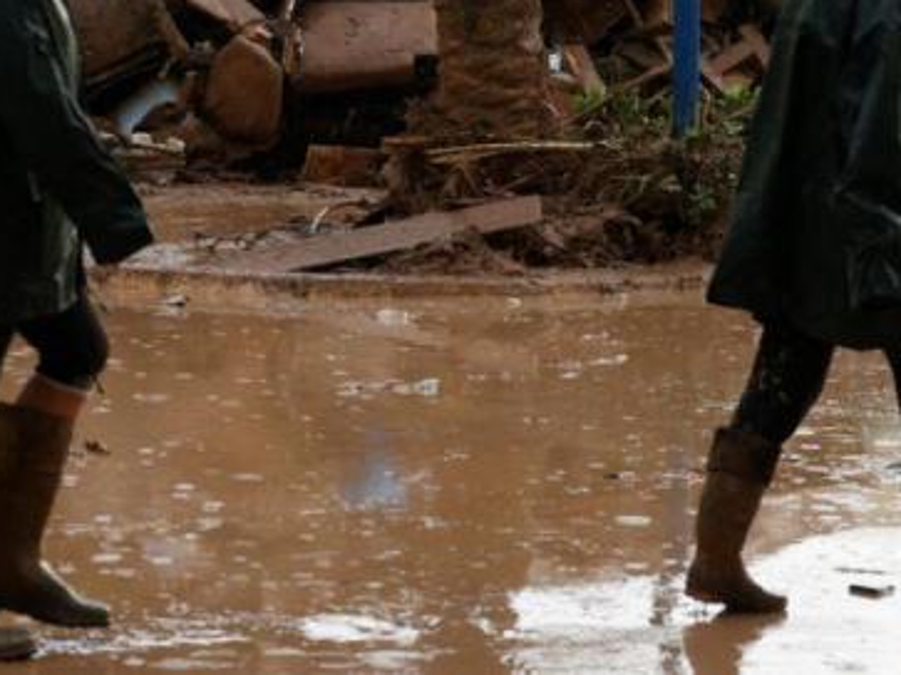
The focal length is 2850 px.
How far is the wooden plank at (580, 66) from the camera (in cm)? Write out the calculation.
Edge pixels: (570, 43), (596, 95)
Real span: about 32.4 cm
Span in pixels = sqrt((596 - 570)^2 + (95 - 43)^2) = 58 px
Distance = focal length * real span / span in pixels = 2850 * 32.4 / 58 = 1592.1 cm
